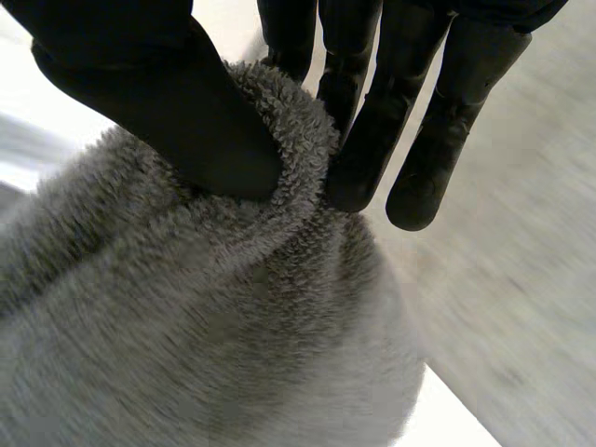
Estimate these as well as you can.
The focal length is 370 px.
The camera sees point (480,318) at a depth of fifty-one centimetres.
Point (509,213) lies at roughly fifty centimetres from the camera.
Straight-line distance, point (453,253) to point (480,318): ten centimetres.
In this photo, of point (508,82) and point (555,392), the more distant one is point (508,82).
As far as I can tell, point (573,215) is forty-six centimetres from the camera.
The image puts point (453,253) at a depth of fifty-four centimetres.
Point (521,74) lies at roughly fifty-one centimetres from the camera.
